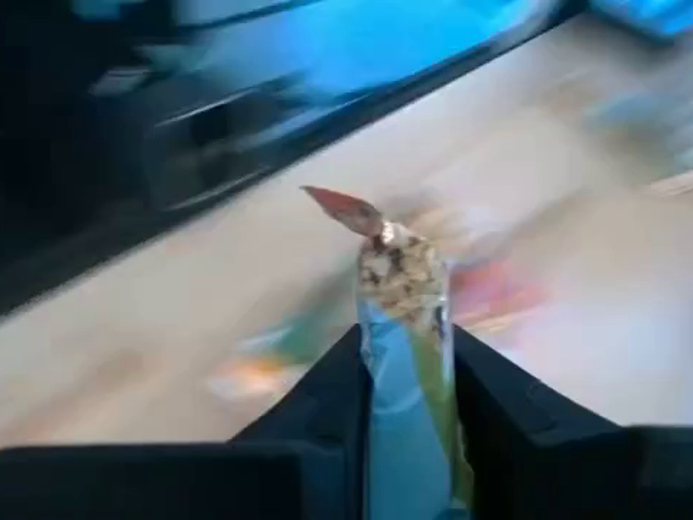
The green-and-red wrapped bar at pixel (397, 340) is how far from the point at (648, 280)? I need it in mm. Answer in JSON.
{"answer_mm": 202}
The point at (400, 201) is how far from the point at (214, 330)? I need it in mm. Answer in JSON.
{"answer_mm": 111}
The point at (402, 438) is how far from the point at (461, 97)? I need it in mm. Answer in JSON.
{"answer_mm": 275}
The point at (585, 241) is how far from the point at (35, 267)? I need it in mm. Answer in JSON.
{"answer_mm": 247}
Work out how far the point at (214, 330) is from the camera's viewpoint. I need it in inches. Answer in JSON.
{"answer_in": 7}
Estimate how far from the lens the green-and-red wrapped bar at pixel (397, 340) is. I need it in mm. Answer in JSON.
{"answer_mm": 80}
